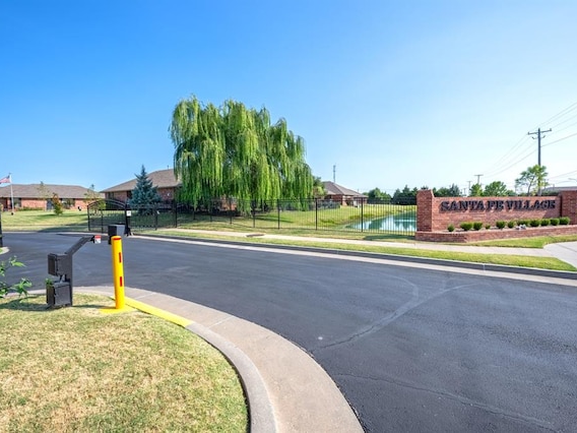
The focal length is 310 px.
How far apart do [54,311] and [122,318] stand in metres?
1.16

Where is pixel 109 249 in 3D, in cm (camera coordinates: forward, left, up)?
(1179, 671, -123)

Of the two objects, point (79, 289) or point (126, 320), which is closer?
point (126, 320)

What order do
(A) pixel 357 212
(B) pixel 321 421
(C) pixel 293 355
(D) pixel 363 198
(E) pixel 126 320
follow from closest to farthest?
(B) pixel 321 421 < (C) pixel 293 355 < (E) pixel 126 320 < (D) pixel 363 198 < (A) pixel 357 212

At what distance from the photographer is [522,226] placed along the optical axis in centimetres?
1359

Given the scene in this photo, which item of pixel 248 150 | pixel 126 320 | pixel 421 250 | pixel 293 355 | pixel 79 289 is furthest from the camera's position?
pixel 248 150

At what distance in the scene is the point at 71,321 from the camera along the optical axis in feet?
13.6

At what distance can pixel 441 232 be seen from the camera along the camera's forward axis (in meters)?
12.8

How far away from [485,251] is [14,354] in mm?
11261

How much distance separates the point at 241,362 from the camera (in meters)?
3.25

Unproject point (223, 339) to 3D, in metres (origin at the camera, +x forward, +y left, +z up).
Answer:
(3.83, 0.79, -1.52)

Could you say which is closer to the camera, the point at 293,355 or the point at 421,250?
the point at 293,355

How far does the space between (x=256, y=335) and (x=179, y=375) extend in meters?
1.30

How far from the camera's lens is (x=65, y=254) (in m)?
4.80

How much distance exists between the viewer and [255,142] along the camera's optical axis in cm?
2170

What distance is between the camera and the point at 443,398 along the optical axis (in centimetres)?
272

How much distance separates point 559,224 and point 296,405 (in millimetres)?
18024

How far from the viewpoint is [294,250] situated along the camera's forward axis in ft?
37.9

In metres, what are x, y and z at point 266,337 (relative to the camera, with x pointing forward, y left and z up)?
(3.99, 0.28, -1.57)

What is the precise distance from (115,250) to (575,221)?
67.5ft

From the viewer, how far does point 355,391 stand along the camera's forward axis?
113 inches

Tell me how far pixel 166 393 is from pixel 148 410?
21cm

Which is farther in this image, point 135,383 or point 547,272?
point 547,272
